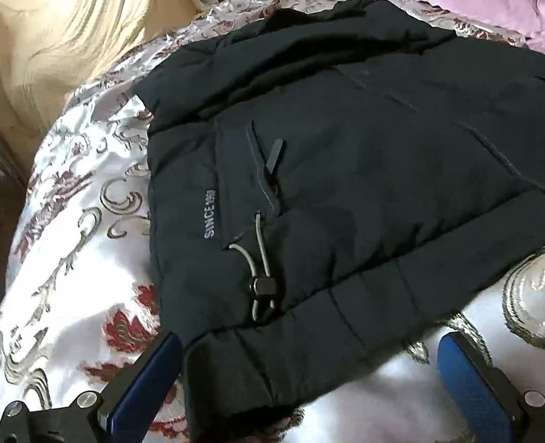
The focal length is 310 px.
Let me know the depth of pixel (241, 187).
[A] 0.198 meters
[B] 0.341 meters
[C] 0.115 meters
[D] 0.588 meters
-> [A]
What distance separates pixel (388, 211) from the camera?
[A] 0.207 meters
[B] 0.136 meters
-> [B]
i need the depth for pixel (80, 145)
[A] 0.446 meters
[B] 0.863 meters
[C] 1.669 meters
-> [A]
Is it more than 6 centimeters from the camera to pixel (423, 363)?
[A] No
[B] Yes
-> [B]
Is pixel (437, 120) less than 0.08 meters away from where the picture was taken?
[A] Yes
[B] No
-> [B]
